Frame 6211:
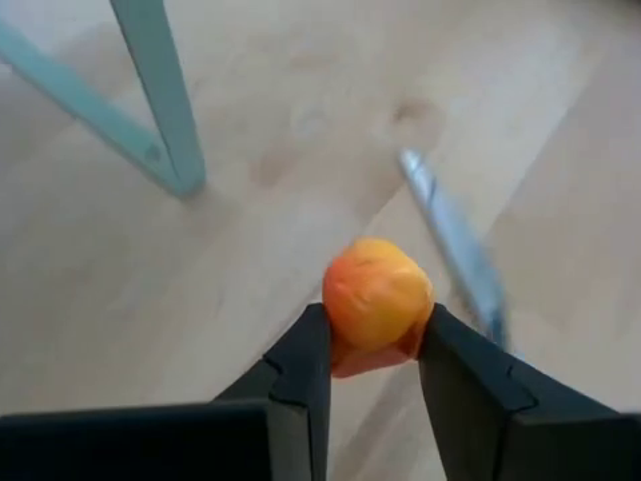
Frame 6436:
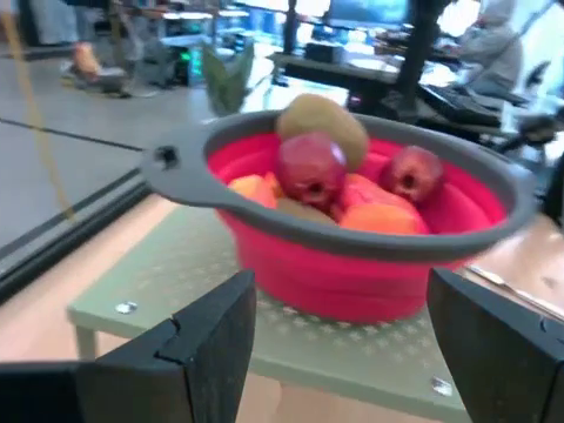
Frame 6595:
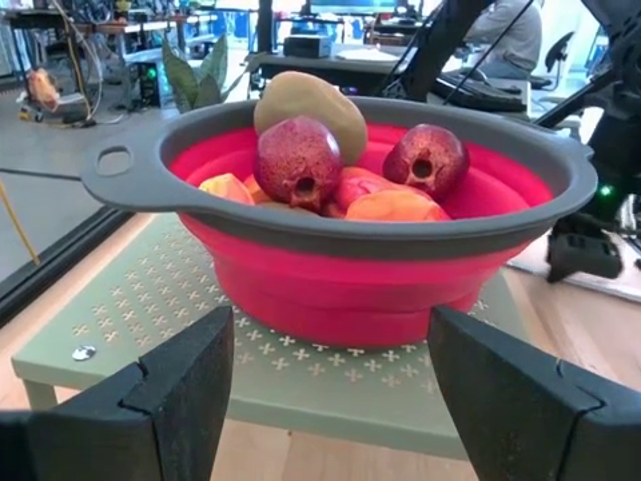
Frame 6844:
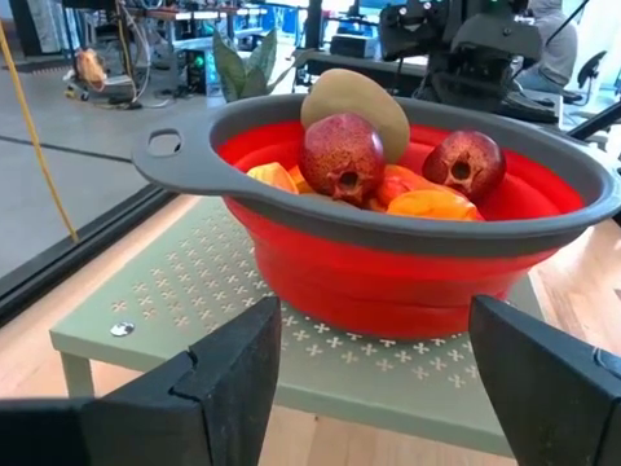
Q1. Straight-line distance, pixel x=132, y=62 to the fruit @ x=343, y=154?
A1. 217.4 in

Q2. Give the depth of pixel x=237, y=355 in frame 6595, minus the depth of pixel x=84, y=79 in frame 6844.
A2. -171.1 in

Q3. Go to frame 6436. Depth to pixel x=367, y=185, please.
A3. 10.2 in

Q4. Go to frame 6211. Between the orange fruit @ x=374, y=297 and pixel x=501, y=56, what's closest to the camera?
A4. the orange fruit @ x=374, y=297

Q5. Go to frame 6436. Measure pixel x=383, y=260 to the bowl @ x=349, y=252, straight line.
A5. 0.6 in

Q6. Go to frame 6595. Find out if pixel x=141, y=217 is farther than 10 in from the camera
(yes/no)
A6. yes

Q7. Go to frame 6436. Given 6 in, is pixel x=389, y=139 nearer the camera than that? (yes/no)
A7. no

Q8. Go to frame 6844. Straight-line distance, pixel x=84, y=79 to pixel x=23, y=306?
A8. 193.4 in

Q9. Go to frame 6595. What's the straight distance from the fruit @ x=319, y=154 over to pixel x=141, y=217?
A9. 19.8 in

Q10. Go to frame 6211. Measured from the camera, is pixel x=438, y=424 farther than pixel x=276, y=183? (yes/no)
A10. no

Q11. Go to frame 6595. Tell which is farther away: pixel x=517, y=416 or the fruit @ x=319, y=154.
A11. the fruit @ x=319, y=154

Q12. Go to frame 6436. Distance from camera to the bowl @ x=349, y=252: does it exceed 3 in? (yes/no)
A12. yes

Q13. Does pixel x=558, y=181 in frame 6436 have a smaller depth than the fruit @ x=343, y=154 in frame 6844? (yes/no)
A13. no

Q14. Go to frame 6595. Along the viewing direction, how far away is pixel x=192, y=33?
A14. 186.6 in

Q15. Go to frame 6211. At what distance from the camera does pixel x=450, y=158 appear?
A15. 8.7 in

